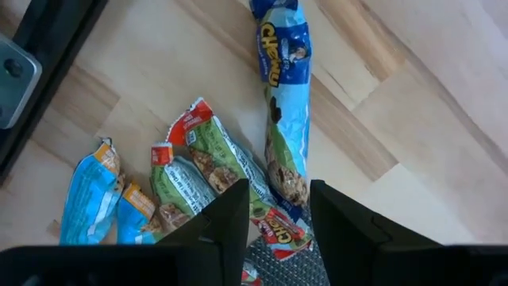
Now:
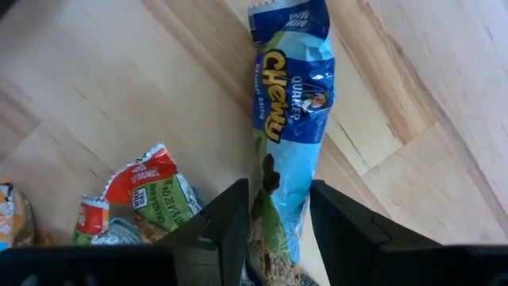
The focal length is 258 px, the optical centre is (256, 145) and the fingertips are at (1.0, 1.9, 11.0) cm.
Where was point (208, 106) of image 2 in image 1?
[229, 70]
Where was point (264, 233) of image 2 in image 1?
[276, 154]
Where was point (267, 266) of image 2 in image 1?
[281, 178]
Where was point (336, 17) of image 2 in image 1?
out of view
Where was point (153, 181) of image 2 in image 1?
[198, 124]
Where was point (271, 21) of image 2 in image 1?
[264, 3]
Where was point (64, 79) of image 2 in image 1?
[132, 64]
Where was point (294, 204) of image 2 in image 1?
[295, 130]
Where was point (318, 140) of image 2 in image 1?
[305, 81]
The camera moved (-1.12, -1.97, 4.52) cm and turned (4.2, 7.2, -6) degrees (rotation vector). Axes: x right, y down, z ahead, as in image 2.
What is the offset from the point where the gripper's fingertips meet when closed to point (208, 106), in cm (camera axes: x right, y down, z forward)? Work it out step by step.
In image 1: (229, 70)
Lens distortion: small
With the camera's turn undone = (229, 70) rotated by (-4.2, -7.2, 6) degrees = (204, 85)
Disparity in y = 85 - 106 = -21 px
Pixels from centre = 85 - 145 = -60 px
Depth = (focal length * move down - pixels from centre * move ahead) / disparity = (258 * (-1.97) - (-60) * 4.52) / (-21) = (-508.26 - (-271.2)) / (-21) = -237.06 / (-21) = 11.3 cm
Right of the camera = (x - centre x) * depth / focal length = (208 - 256) * 11.3 / 258 = -2.1 cm
Down from the camera = (y - centre y) * depth / focal length = (106 - 145) * 11.3 / 258 = -1.7 cm
From the fingertips = (right, down, depth) - fingertips = (-2.1, -1.7, 11.3) - (1.0, 1.9, 11.0) = (-3.1, -3.6, 0.3) cm
Would closing now pinch that exact spot? no
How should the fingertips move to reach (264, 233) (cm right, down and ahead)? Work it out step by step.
In image 1: (276, 154)
Lens distortion: small
With the camera's turn undone = (276, 154) rotated by (-4.2, -7.2, 6) degrees = (242, 173)
Disparity in y = 173 - 233 = -60 px
Pixels from centre = 173 - 145 = 28 px
Depth = (focal length * move down - pixels from centre * move ahead) / disparity = (258 * (-1.97) - 28 * 4.52) / (-60) = (-508.26 - 126.56) / (-60) = -634.82 / (-60) = 10.6 cm
Right of the camera = (x - centre x) * depth / focal length = (264 - 256) * 10.6 / 258 = 0.3 cm
Down from the camera = (y - centre y) * depth / focal length = (233 - 145) * 10.6 / 258 = 3.6 cm
From the fingertips = (right, down, depth) - fingertips = (0.3, 3.6, 10.6) - (1.0, 1.9, 11.0) = (-0.7, 1.7, -0.4) cm
Would closing now pinch that exact spot? maybe
